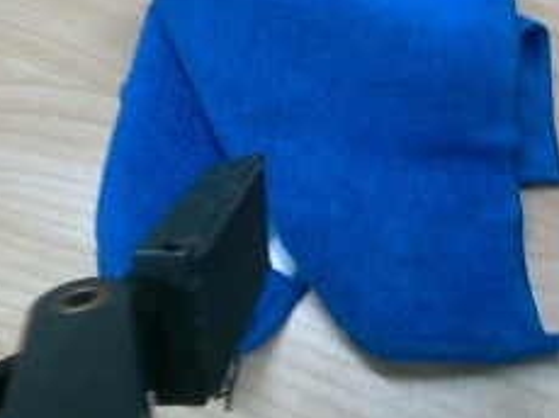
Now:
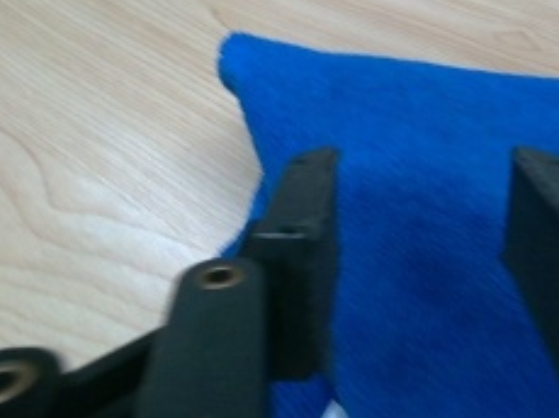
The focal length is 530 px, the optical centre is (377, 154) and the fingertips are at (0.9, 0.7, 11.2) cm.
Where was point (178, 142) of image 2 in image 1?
[99, 23]
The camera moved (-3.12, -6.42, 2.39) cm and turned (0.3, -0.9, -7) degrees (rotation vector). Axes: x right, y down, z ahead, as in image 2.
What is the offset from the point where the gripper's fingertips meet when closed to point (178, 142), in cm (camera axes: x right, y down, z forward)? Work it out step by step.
Same point in image 1: (99, 23)
Lens distortion: small
Corrected for the turn = (99, 23) rotated by (-0.3, 0.9, 7) degrees = (128, -5)
Shift in y = -5 - 142 = -147 px
Pixels from centre = -5 - 154 = -159 px
Depth = (focal length * move down - pixels from centre * move ahead) / shift = (530 * (-6.42) - (-159) * 2.39) / (-147) = (-3402.6 - (-380.01)) / (-147) = -3022.59 / (-147) = 20.6 cm
Right of the camera = (x - centre x) * depth / focal length = (178 - 377) * 20.6 / 530 = -7.7 cm
Down from the camera = (y - centre y) * depth / focal length = (142 - 154) * 20.6 / 530 = -0.5 cm
Offset = (right, down, depth) - fingertips = (-7.7, -0.5, 20.6) - (0.9, 0.7, 11.2) = (-8.6, -1.2, 9.4) cm
Between the fingers? no
